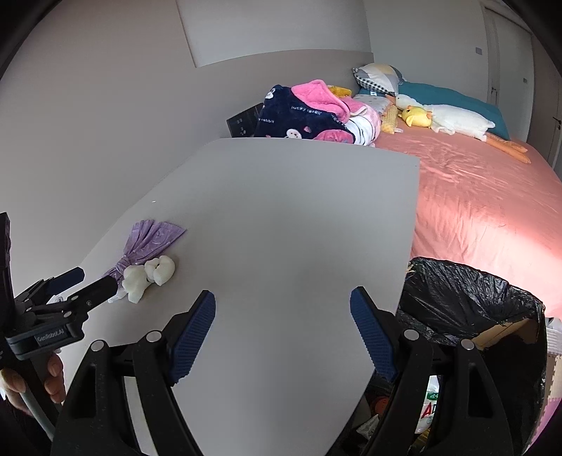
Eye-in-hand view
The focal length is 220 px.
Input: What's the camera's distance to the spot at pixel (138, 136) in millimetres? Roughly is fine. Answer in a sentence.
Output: Relative to the camera, the spot at pixel (138, 136) sits at a depth of 344 mm.
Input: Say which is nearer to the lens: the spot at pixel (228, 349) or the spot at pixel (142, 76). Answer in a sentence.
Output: Comparing the spot at pixel (228, 349) with the spot at pixel (142, 76), the nearer to the camera is the spot at pixel (228, 349).
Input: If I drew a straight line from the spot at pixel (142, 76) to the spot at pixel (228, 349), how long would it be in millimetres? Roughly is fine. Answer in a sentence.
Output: The Euclidean distance from the spot at pixel (142, 76) to the spot at pixel (228, 349) measures 516 mm.
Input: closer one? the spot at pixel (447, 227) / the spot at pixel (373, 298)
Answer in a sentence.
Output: Looking at the spot at pixel (447, 227) and the spot at pixel (373, 298), the camera sits closer to the spot at pixel (373, 298).
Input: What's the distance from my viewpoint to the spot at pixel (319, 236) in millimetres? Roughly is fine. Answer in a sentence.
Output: Relative to the camera, the spot at pixel (319, 236) sits at a depth of 233 mm.
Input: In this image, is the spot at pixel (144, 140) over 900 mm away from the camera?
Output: no
